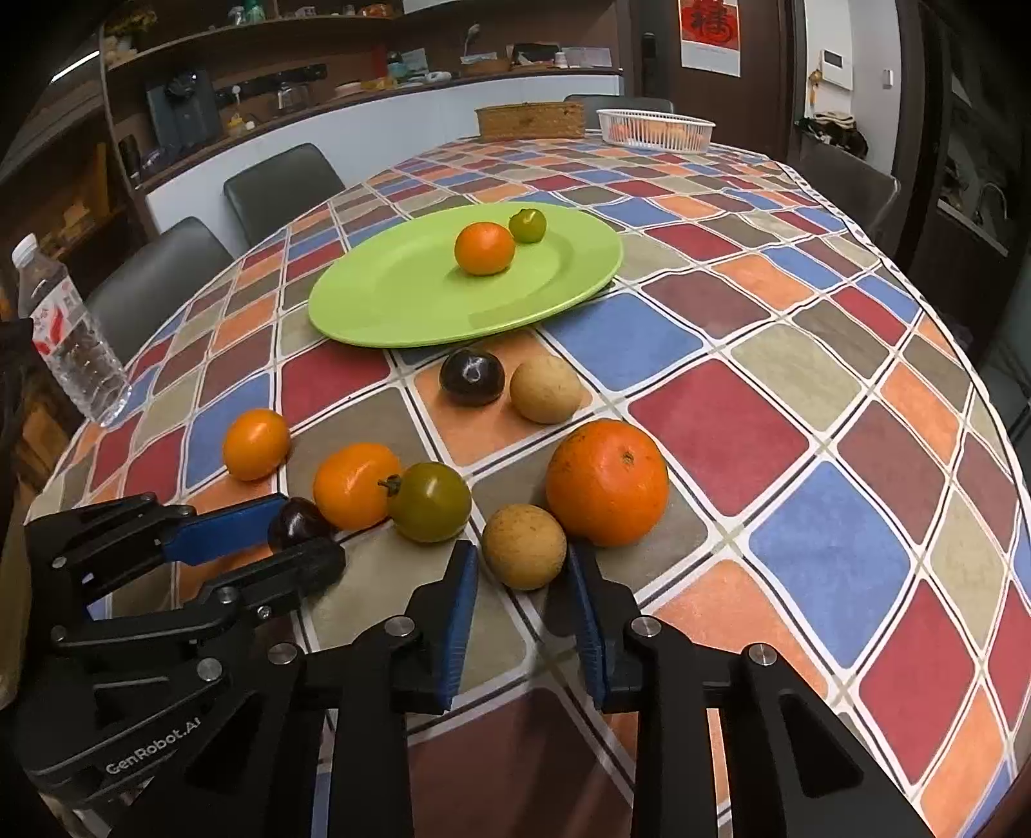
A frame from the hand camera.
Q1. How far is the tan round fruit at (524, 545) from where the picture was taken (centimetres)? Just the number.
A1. 11.3

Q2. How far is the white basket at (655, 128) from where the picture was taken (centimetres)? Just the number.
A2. 58.0

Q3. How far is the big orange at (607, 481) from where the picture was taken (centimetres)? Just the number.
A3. 11.3

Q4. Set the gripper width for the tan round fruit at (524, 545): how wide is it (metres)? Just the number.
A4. 0.027

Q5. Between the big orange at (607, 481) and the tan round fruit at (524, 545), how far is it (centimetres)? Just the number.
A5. 3.1

